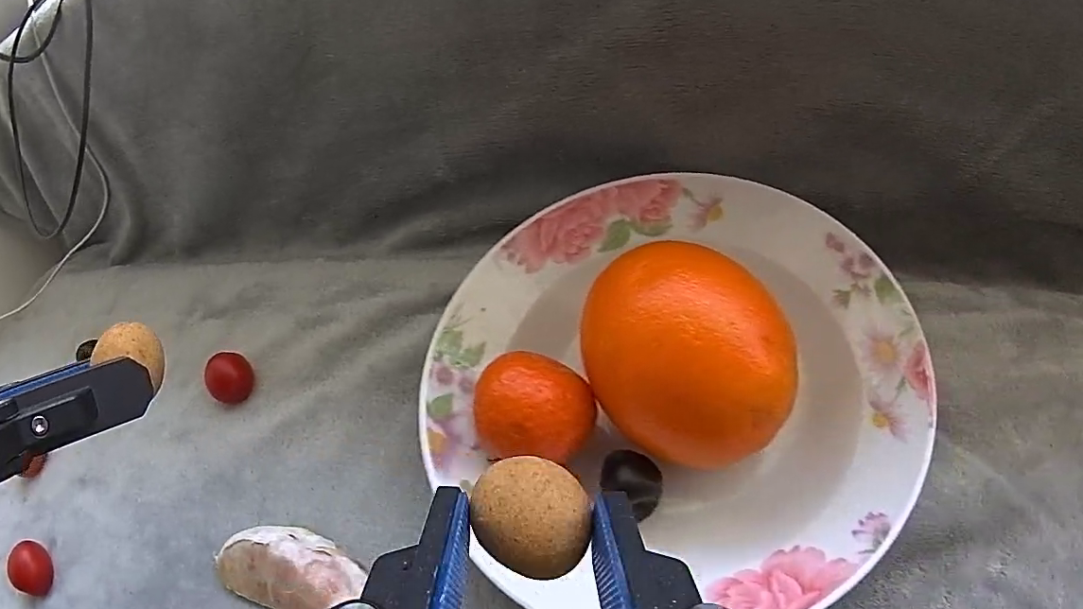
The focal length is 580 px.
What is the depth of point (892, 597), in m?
0.156
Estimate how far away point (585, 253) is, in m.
0.232
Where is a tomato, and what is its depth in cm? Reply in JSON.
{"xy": [228, 371], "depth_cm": 25.4}
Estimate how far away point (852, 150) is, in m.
0.193
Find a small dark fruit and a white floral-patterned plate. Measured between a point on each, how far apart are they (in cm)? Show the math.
Small dark fruit: pixel (627, 473), depth ≈ 18.2 cm
White floral-patterned plate: pixel (780, 532), depth ≈ 16.6 cm
Gap in the image plane ≈ 5.1 cm
Depth gap = 18.2 − 16.6 = 1.6 cm
Distance = √(gap in the image plane² + depth gap²) = √(5.1² + 1.6²) = 5.3 cm
